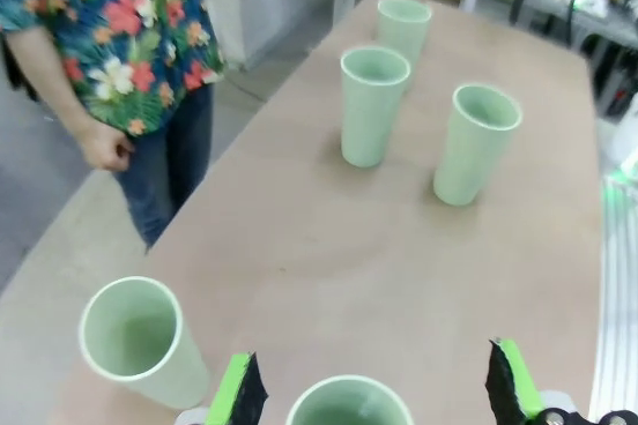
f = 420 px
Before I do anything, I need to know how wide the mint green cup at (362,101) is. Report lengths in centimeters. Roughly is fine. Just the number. 7
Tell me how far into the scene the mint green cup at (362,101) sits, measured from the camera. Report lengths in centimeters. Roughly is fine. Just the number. 51
